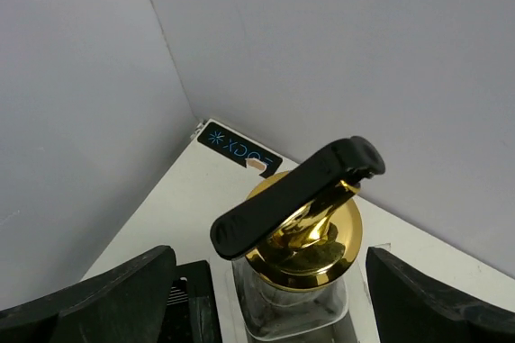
How much distance separates the camera from the gold pourer @ (312, 239)?
A) 2.5 in
B) 3.7 in
Answer: B) 3.7 in
Tell me whether the gold pourer @ (312, 239) sits left of the fingers.
A) No
B) Yes
Answer: A) No
